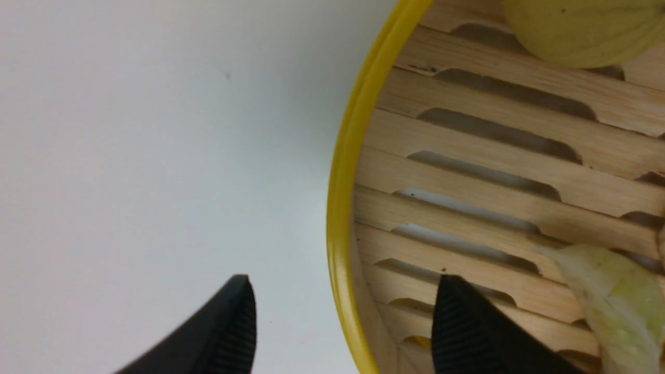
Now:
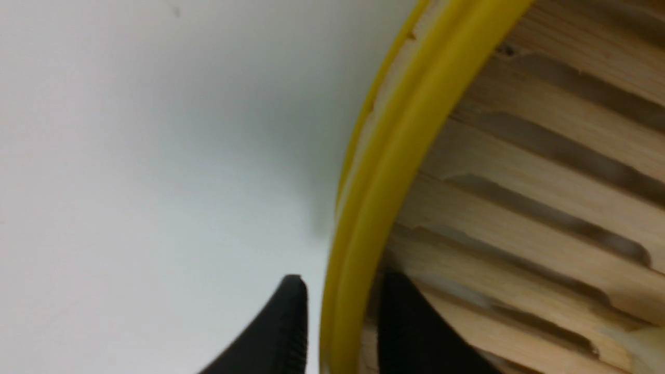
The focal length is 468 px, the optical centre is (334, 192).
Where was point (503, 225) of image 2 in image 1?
[452, 183]
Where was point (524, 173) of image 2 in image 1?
[458, 145]
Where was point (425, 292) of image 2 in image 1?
[407, 238]
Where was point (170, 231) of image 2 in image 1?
[230, 222]
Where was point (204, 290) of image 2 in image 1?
[257, 265]
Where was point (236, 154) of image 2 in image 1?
[271, 160]
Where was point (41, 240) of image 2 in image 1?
[142, 239]
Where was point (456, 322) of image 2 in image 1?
[433, 259]
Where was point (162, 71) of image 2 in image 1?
[218, 110]
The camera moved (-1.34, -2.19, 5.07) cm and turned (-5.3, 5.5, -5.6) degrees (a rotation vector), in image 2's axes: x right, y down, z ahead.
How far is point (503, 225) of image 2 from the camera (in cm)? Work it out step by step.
In image 1: (452, 183)
Lens distortion: small
Without the rotation = (452, 183) rotated by (5.3, -5.5, 5.6) degrees = (408, 149)
Parallax in x = 408 - 503 = -95 px
Pixels from centre = 408 - 334 = 74 px
Depth = (focal length * move right - pixels from centre * move ahead) / parallax = (468 * (-1.34) - 74 * 5.07) / (-95) = (-627.12 - 375.18) / (-95) = -1002.3 / (-95) = 10.6 cm
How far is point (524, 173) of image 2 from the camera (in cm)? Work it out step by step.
In image 1: (458, 145)
Lens distortion: small
Without the rotation = (458, 145) rotated by (5.3, -5.5, 5.6) degrees = (418, 112)
Parallax in x = 418 - 524 = -106 px
Pixels from centre = 418 - 334 = 84 px
Depth = (focal length * move right - pixels from centre * move ahead) / parallax = (468 * (-1.34) - 84 * 5.07) / (-106) = (-627.12 - 425.88) / (-106) = -1053 / (-106) = 9.9 cm
